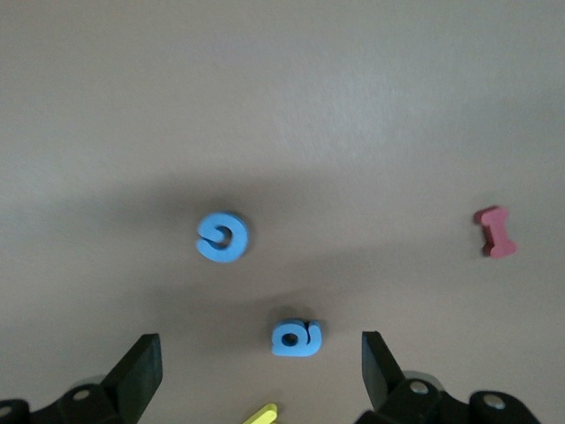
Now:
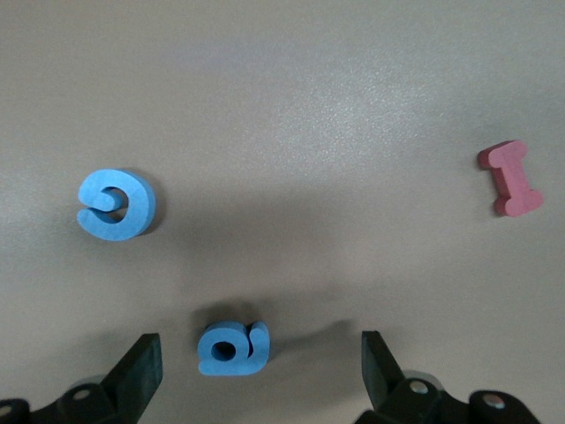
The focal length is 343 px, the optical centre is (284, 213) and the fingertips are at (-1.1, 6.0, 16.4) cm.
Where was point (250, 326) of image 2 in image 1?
[308, 323]
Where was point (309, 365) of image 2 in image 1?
[347, 351]
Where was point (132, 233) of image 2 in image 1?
[233, 257]
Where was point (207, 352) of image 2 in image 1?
[278, 340]
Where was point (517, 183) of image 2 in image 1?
[500, 236]
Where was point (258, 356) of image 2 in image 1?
[313, 344]
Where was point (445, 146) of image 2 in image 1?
[450, 206]
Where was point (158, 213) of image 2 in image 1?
[250, 243]
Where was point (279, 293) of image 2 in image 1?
[329, 302]
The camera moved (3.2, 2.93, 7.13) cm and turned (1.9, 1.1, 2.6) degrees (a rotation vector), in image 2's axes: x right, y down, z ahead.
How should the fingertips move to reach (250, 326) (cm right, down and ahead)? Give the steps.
Same point in image 1: (308, 323)
Lens distortion: small
Corrected for the turn = (308, 323) rotated by (-1.9, -1.1, -2.6) degrees = (307, 334)
Parallax in x = 307 − 250 = 57 px
Pixels from centre = 307 − 284 = 23 px
Depth = (focal length × move right − pixels from centre × move ahead) / parallax = (343 × 3.2 − 23 × 7.13) / 57 = (1097.6 − 163.99) / 57 = 933.61 / 57 = 16.4 cm
Right of the camera = (x − centre x) × depth / focal length = (250 − 284) × 16.4 / 343 = -1.6 cm
Down from the camera = (y − centre y) × depth / focal length = (326 − 213) × 16.4 / 343 = 5.4 cm
Offset = (right, down, depth) − fingertips = (-1.6, 5.4, 16.4) − (-1.1, 6.0, 16.4) = (-0.5, -0.6, 0.0) cm
Between the fingers? yes
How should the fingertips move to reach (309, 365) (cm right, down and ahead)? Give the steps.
Same point in image 1: (347, 351)
Lens distortion: small
Corrected for the turn = (347, 351) rotated by (-1.9, -1.1, -2.6) degrees = (348, 361)
Parallax in x = 348 − 309 = 39 px
Pixels from centre = 348 − 284 = 64 px
Depth = (focal length × move right − pixels from centre × move ahead) / parallax = (343 × 3.2 − 64 × 7.13) / 39 = (1097.6 − 456.32) / 39 = 641.28 / 39 = 16.4 cm
Right of the camera = (x − centre x) × depth / focal length = (309 − 284) × 16.4 / 343 = 1.2 cm
Down from the camera = (y − centre y) × depth / focal length = (365 − 213) × 16.4 / 343 = 7.3 cm
Offset = (right, down, depth) − fingertips = (1.2, 7.3, 16.4) − (-1.1, 6.0, 16.4) = (2.3, 1.3, 0.0) cm
Between the fingers? maybe
